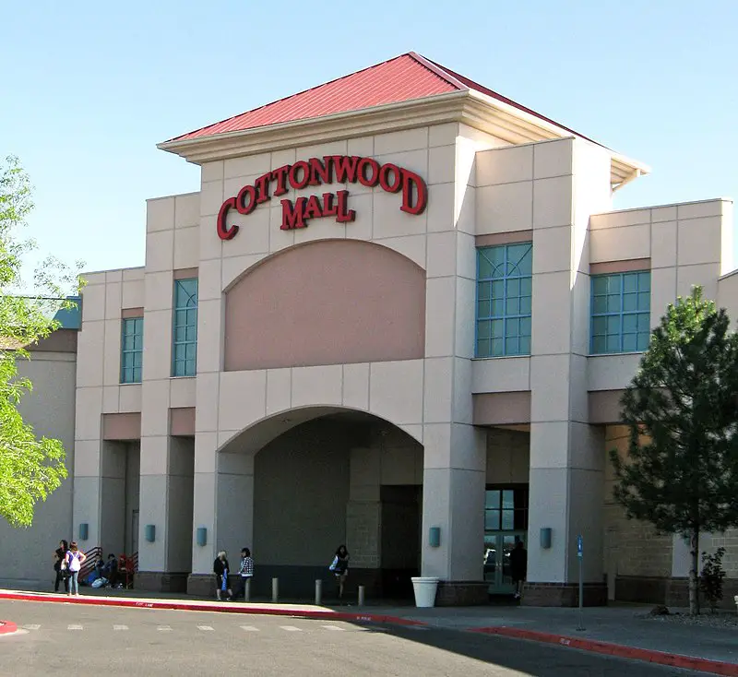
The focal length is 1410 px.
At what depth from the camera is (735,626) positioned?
29.1 m

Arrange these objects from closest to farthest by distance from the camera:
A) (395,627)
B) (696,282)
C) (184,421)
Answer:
(395,627), (696,282), (184,421)

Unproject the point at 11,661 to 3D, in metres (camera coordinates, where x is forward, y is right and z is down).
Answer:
(20.62, -5.22, 4.72)

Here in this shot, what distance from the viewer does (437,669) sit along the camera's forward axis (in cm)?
2055

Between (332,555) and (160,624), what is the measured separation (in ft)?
62.5

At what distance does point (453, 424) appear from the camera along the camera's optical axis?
3791cm

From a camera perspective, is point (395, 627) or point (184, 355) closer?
point (395, 627)

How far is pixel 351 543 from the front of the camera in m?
48.7

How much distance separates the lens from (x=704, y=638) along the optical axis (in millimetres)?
26156

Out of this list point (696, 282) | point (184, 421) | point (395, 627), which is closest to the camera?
point (395, 627)

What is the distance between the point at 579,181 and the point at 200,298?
12.6 m

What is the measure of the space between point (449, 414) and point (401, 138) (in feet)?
25.9

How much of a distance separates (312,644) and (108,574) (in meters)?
22.2

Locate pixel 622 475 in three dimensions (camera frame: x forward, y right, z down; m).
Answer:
(32.44, 5.82, 3.15)

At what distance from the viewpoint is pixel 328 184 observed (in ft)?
134

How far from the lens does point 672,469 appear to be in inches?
1217

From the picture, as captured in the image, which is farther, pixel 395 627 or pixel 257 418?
pixel 257 418

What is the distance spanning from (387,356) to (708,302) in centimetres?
1033

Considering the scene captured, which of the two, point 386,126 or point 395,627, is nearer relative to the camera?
point 395,627

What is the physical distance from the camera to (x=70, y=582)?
42.8 meters

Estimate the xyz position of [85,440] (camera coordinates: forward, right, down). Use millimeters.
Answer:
(47906, -9627, 3459)

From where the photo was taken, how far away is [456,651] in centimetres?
2381

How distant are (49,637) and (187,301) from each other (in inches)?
803
